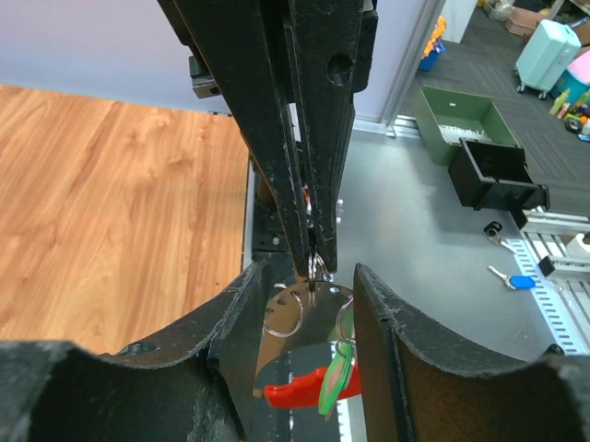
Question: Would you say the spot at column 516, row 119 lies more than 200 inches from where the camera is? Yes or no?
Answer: no

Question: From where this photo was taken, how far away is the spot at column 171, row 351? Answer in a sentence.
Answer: The distance from the camera to the spot at column 171, row 351 is 2.8 inches.

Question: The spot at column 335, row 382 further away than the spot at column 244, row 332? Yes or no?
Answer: yes

